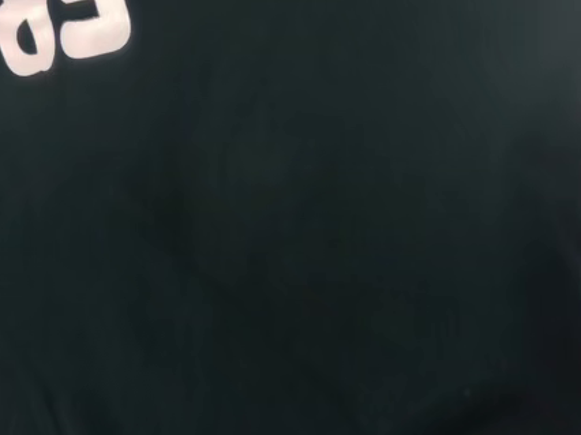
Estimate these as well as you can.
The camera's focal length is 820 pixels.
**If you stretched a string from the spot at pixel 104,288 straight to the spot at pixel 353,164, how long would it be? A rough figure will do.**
A string stretched from the spot at pixel 104,288 to the spot at pixel 353,164 would measure 0.10 meters.

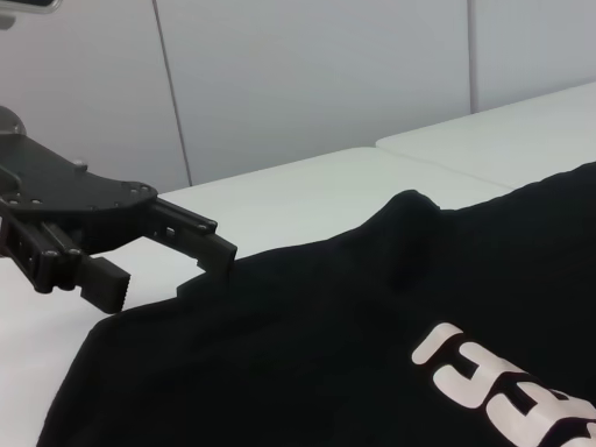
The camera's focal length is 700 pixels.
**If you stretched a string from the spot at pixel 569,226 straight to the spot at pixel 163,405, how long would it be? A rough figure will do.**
A string stretched from the spot at pixel 569,226 to the spot at pixel 163,405 would measure 0.34 meters.

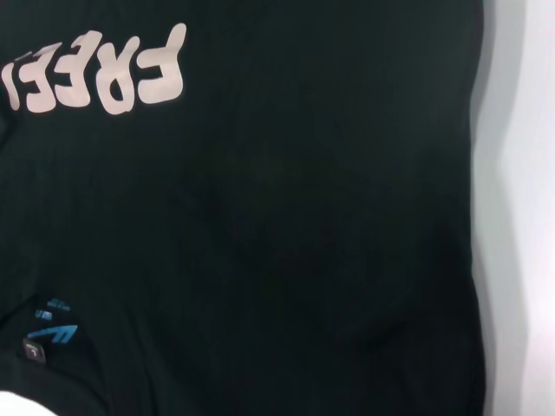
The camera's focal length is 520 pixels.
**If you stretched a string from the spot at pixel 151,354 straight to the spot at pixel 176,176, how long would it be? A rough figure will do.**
A string stretched from the spot at pixel 151,354 to the spot at pixel 176,176 would measure 0.10 meters.

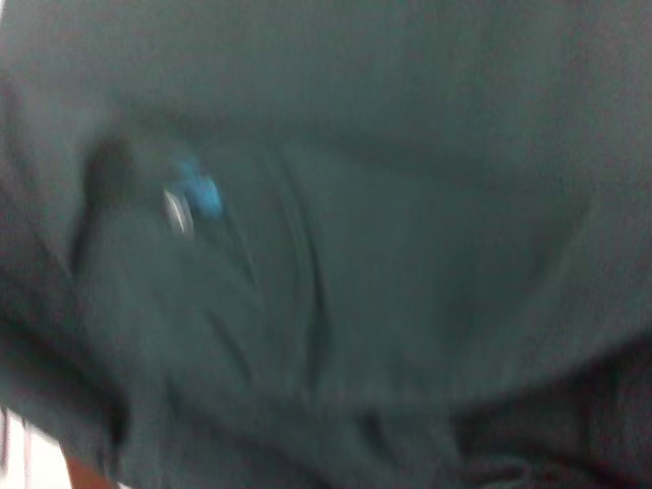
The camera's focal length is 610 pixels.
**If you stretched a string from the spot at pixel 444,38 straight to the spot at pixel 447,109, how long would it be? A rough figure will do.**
A string stretched from the spot at pixel 444,38 to the spot at pixel 447,109 would measure 0.03 meters.

